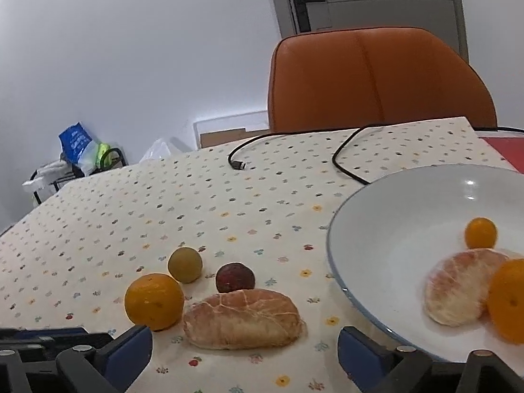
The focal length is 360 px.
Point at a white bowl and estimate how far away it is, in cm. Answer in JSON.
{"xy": [388, 236], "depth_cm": 22.7}
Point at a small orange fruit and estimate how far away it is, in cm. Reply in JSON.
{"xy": [153, 301], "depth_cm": 20.6}
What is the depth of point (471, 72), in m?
0.527
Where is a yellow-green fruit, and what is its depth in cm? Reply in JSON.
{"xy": [185, 264], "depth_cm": 25.1}
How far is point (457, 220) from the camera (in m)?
0.230
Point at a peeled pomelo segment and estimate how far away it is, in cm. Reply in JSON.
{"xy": [456, 288], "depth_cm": 16.6}
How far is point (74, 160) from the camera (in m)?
1.719
